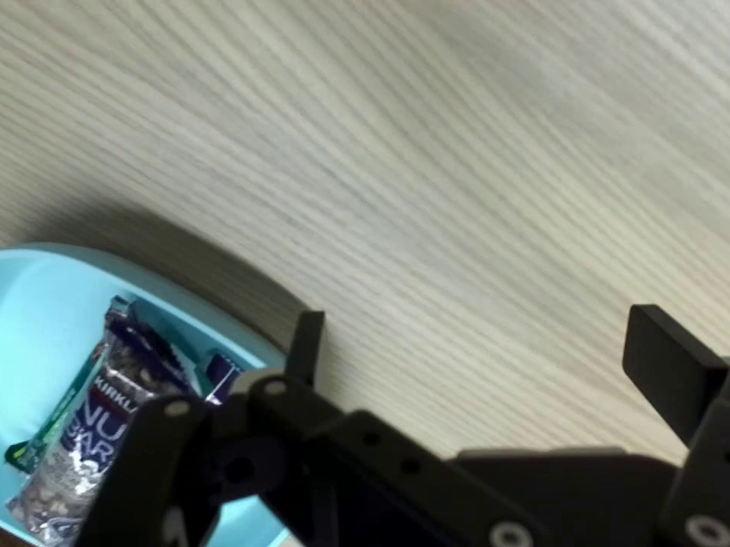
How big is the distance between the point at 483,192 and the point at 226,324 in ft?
0.384

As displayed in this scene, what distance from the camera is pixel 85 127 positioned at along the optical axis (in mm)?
220

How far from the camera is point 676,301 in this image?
0.219m

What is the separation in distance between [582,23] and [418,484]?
0.161 metres

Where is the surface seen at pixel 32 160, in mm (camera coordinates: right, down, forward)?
(-136, -46, 230)

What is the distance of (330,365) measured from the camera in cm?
25.6

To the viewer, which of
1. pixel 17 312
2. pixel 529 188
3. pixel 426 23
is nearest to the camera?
pixel 426 23

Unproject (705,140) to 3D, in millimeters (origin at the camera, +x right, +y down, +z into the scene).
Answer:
(117, -46, 190)

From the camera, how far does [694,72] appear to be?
18.1 centimetres

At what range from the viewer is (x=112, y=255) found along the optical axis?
0.764ft

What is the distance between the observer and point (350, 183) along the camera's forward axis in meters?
0.216

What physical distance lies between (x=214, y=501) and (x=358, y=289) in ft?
0.436

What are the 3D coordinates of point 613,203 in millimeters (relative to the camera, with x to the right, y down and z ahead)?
(91, -26, 205)

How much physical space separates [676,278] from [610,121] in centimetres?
6.9

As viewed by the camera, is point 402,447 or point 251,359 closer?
point 402,447

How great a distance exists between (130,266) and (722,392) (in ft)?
0.688

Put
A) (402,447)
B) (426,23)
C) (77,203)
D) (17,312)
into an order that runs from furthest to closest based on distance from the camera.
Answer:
(17,312) → (77,203) → (426,23) → (402,447)

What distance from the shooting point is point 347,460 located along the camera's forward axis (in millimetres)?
88

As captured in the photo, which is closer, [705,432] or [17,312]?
[705,432]

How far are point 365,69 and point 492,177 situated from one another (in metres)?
0.060

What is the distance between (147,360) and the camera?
238mm

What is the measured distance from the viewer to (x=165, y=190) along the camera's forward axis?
0.748 feet

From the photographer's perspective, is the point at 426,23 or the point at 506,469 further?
the point at 426,23
